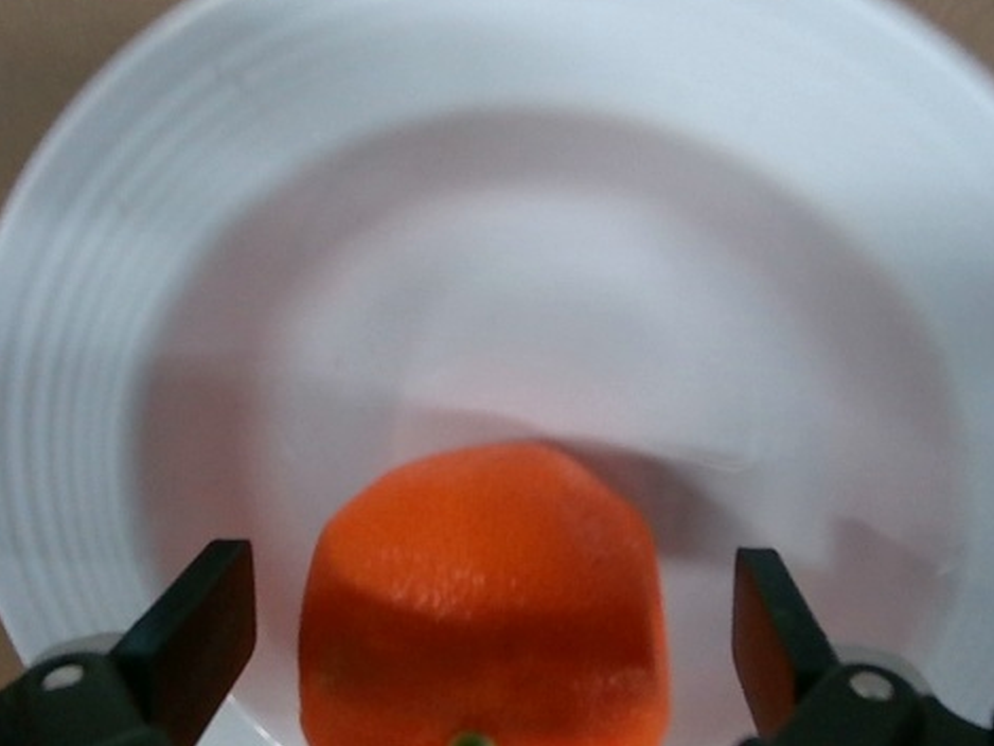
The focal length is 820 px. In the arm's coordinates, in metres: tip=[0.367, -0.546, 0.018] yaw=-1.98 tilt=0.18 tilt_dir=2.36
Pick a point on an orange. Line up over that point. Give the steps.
Orange: pixel (482, 615)
Spot straight below the gripper: (495, 593)
Offset right in the picture ≈ 0.001 m
Offset up in the picture ≈ 0.015 m, after correcting for the viewing angle (in raw pixels, the point is below the landing spot)
Picture right, in the arm's axes = (cos(yaw), sin(yaw)) = (cos(-1.98), sin(-1.98)) = (-0.398, -0.917)
Picture up, in the arm's axes = (-sin(yaw), cos(yaw)) = (0.917, -0.398)
Move = offset right × picture right + offset up × picture up = 0.001 × (-0.398, -0.917) + 0.015 × (0.917, -0.398) = (0.013, -0.007) m
Target = tip + move = (0.367, -0.546) + (0.013, -0.007) = (0.380, -0.553) m
Distance to move = √(0.013² + (-0.007)²) = 0.015 m
Lined up before the move (within 0.02 m)? 0.015 < 0.02, so yes
